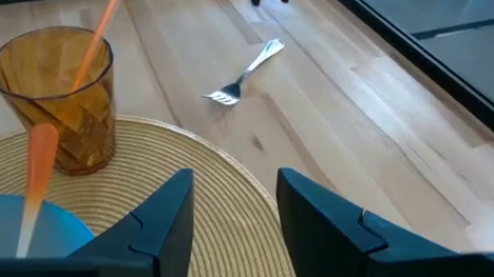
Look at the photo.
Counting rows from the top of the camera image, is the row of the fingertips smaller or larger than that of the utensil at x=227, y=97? larger
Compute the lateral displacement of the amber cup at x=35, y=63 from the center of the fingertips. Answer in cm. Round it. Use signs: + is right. -15
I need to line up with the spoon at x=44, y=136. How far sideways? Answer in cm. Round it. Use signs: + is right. -11
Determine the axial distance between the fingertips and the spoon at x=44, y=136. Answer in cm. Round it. 11
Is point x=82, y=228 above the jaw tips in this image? no
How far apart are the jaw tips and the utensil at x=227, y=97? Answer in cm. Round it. 30
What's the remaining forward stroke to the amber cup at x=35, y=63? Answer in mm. 189
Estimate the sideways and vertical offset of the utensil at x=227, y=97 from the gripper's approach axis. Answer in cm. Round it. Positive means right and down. (1, 5)
